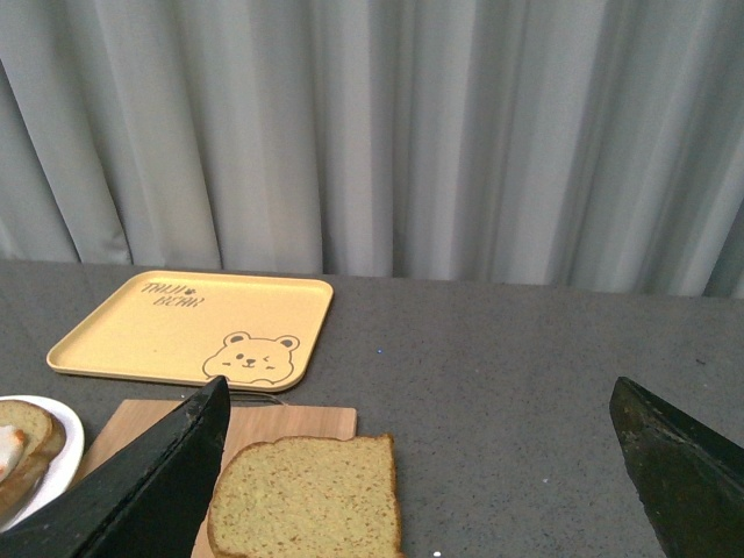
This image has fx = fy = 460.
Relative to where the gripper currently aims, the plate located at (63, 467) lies 27 centimeters to the left and 26 centimeters down.
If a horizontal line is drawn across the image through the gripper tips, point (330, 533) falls below it.
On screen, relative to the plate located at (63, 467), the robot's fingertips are higher.
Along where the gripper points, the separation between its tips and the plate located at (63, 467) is 18 centimeters.
